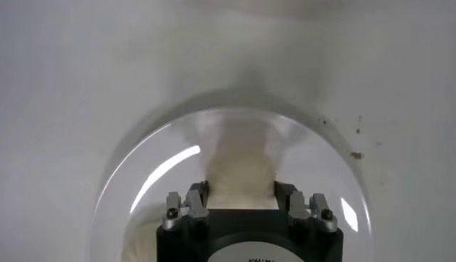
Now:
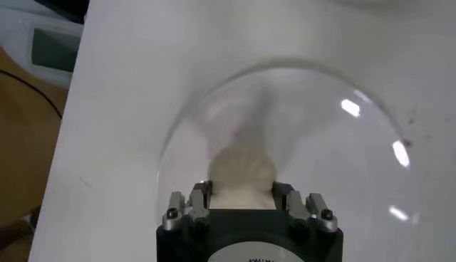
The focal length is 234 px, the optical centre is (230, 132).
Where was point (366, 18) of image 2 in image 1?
[290, 27]
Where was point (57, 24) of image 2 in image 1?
out of view
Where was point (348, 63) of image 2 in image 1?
[279, 82]
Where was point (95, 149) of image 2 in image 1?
[21, 231]
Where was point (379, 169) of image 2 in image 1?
[329, 191]
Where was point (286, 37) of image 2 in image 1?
[204, 67]
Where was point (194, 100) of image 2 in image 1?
[117, 158]
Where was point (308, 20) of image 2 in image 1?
[224, 42]
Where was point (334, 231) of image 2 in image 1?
on the gripper
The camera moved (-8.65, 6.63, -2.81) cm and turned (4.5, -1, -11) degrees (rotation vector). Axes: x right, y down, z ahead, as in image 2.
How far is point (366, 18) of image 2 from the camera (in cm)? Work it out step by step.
Match in image 1: (290, 27)
Lens distortion: small
With the camera's turn undone = (290, 27) rotated by (-4.5, 1, 11) degrees = (309, 61)
Parallax in x = 309 − 366 = -57 px
Pixels from centre = 309 − 230 = 79 px
Depth = (focal length × move right − pixels from centre × move ahead) / parallax = (234 × (-8.65) − 79 × (-2.81)) / (-57) = (-2024.1 − (-221.99)) / (-57) = -1802.11 / (-57) = 31.6 cm
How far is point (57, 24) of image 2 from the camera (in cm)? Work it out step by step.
Match in image 1: out of view, so can't triangulate
Estimated depth ≈ 78.5 cm
